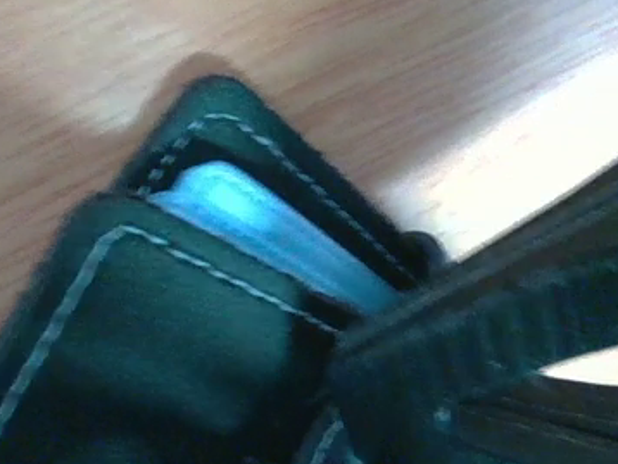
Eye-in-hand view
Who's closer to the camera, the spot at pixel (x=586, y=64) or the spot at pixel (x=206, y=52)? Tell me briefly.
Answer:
Should be the spot at pixel (x=206, y=52).
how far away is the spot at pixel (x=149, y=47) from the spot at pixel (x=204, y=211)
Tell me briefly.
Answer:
About 0.7 in, straight-line.
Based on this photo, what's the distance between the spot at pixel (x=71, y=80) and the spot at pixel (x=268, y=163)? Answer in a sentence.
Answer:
It comes to 0.9 in.
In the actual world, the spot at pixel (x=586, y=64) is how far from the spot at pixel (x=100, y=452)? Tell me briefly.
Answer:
Close to 3.5 in.
